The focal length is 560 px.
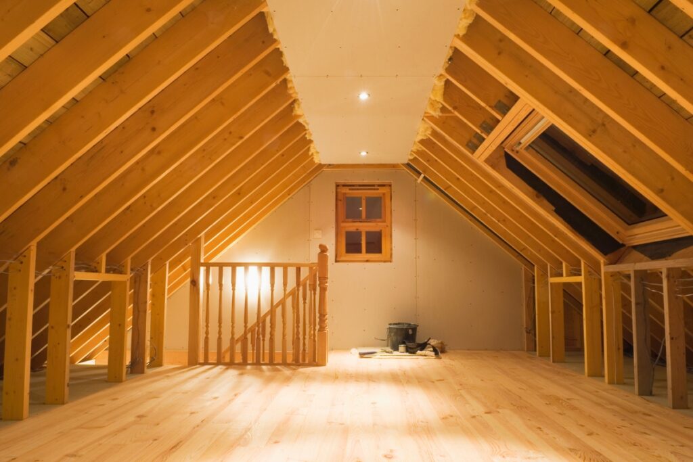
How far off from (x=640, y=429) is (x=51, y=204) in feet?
11.4

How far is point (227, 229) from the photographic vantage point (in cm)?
632

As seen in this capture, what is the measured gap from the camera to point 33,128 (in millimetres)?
2441

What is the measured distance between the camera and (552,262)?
578 cm

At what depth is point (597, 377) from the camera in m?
4.85

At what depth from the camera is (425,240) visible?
721 cm

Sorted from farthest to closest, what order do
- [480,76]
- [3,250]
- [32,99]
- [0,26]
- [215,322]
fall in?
[215,322], [480,76], [3,250], [32,99], [0,26]

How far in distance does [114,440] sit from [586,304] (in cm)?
383

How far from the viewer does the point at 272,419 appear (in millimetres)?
3326

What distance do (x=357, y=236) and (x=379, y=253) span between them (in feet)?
1.37

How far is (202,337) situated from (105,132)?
4.61 metres

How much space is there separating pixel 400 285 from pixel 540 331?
1.76m

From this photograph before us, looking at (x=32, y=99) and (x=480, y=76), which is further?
(x=480, y=76)

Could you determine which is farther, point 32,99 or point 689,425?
point 689,425

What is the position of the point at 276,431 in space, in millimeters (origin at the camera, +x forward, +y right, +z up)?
(3059, -381, -1090)

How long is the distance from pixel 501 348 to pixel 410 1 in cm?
520

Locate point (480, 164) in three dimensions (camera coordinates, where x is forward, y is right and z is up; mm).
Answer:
(4719, 1122, 562)

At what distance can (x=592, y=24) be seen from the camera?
95.9 inches

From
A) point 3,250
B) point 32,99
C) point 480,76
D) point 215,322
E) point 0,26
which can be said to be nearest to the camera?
point 0,26

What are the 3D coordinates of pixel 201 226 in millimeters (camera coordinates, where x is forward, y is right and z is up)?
(5324, -1375, 38)

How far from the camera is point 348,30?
3.09 meters

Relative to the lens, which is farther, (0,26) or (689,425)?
(689,425)

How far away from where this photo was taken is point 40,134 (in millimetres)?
2797
